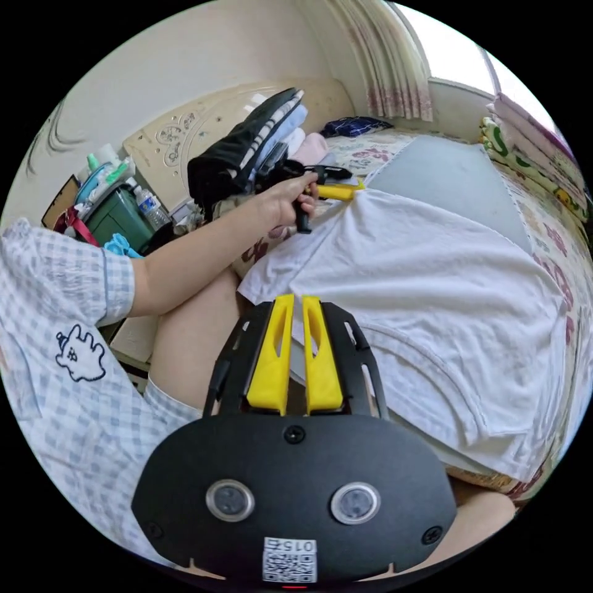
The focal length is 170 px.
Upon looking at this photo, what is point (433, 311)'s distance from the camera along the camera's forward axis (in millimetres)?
182

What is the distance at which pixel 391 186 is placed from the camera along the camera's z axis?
373 mm

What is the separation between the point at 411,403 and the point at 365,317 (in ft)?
0.388

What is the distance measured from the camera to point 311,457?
38 mm

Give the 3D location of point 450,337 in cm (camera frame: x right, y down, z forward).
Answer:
(18.3, 4.4, 15.8)

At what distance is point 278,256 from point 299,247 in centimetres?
4.8

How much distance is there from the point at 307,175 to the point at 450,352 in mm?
362

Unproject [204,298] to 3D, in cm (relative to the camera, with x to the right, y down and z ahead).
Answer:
(-17.8, -0.4, 30.7)

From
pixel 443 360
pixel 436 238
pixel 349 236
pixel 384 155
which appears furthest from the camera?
pixel 384 155

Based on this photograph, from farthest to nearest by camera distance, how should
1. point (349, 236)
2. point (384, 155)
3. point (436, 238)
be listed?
point (384, 155) > point (349, 236) > point (436, 238)

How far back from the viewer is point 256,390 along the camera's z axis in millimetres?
63

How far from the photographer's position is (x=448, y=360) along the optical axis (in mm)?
149

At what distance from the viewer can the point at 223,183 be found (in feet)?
0.979

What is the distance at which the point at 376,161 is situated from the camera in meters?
0.525

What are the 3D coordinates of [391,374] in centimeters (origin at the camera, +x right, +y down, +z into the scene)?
(10.8, 8.4, 17.3)

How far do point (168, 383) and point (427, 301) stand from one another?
43.8cm

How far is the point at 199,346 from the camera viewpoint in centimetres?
28.0

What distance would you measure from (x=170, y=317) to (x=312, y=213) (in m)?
0.334

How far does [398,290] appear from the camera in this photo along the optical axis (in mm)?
212

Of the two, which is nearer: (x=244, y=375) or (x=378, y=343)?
(x=244, y=375)

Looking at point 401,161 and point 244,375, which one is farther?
point 401,161

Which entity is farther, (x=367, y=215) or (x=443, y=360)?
(x=367, y=215)

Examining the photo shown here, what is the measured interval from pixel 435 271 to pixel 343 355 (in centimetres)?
22.6
